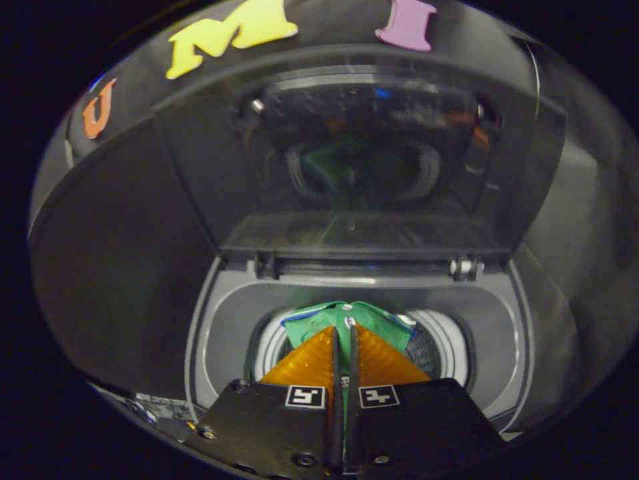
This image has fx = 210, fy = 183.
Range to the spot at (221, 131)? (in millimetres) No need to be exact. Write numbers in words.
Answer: one hundred forty-one millimetres
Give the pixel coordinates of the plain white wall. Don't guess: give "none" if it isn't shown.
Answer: none
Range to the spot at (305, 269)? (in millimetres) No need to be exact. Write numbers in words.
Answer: two hundred twenty-six millimetres
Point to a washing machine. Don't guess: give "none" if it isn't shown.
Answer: (353, 295)
